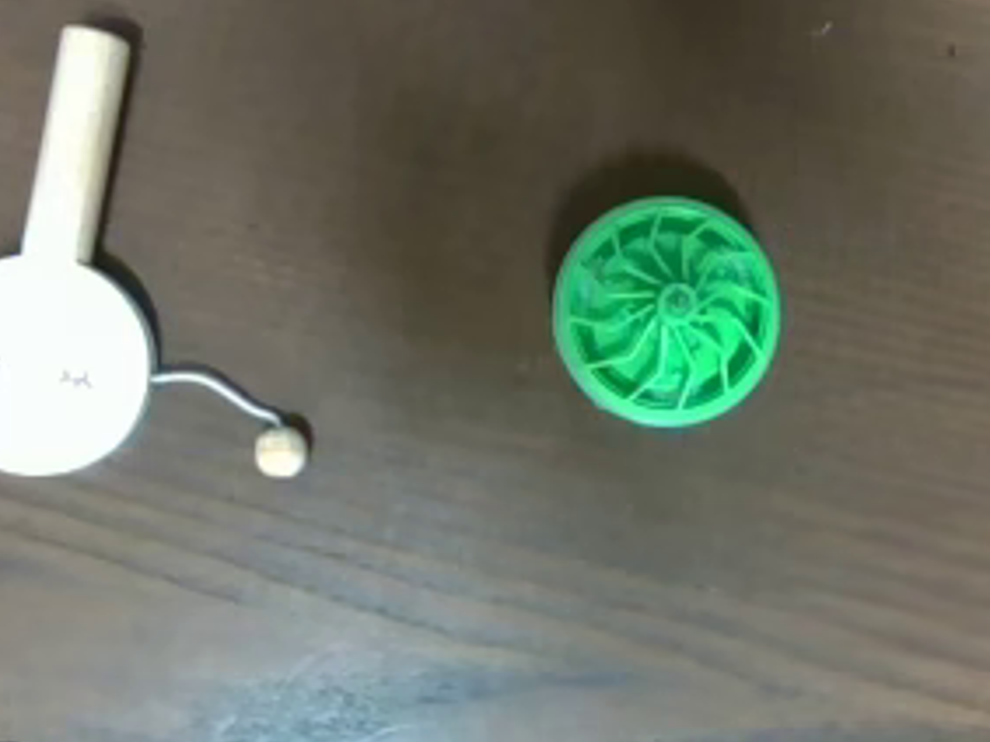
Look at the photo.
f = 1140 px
To pick up the green spiral disc at (666, 295), how wide is it across?
A: 5.1 cm
B: 7.9 cm
-> A
For this image, determine the depth of the green spiral disc at (666, 295).
A: 16.0 cm
B: 6.4 cm
C: 10.1 cm
D: 25.2 cm
-> D
